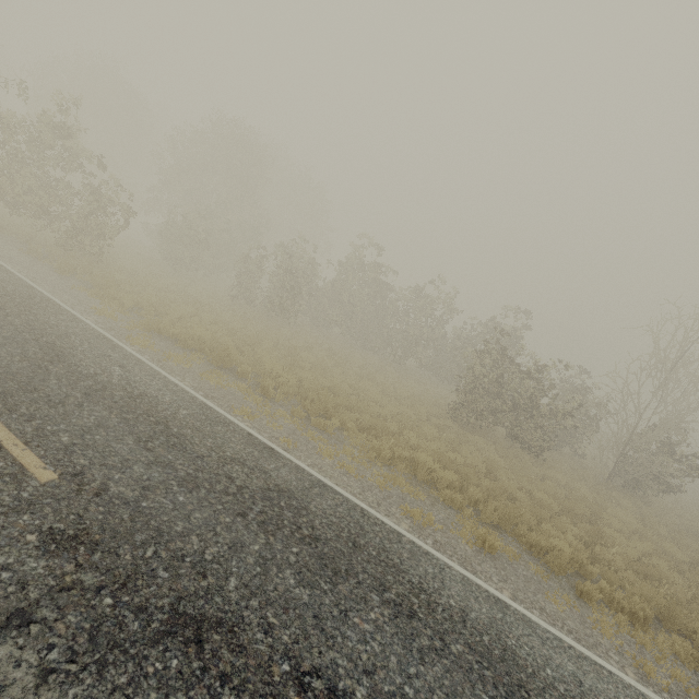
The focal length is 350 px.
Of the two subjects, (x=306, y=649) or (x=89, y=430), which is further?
(x=89, y=430)

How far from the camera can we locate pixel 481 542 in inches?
284

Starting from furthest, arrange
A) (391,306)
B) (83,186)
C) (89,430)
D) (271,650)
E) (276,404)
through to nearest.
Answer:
1. (391,306)
2. (83,186)
3. (276,404)
4. (89,430)
5. (271,650)

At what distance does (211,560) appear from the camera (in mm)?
3938

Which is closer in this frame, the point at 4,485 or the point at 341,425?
the point at 4,485

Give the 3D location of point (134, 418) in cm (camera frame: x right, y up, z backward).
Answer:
(-361, -117, -588)

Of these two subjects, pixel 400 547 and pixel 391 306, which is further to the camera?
pixel 391 306

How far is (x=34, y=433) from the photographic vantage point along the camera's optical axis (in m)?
4.61

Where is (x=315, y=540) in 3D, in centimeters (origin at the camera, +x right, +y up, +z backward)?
(-49, -272, -500)

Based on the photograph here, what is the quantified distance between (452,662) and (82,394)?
6.62 meters

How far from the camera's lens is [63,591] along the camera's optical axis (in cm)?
304

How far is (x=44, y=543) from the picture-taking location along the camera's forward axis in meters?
3.35

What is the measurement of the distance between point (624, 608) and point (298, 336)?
15.7 m

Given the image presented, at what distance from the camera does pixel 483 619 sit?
4.96 m

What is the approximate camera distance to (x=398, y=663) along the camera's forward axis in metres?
3.73

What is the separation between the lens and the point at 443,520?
300 inches

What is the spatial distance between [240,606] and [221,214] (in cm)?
2640

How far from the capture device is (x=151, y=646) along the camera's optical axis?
2.94m

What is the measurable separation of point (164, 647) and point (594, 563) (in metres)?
10.5

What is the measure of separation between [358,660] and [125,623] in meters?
2.26

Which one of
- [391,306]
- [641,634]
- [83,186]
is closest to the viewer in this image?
[641,634]

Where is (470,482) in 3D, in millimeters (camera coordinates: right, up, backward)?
(3437, -3779, -9953)

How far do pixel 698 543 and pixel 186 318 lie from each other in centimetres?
2230
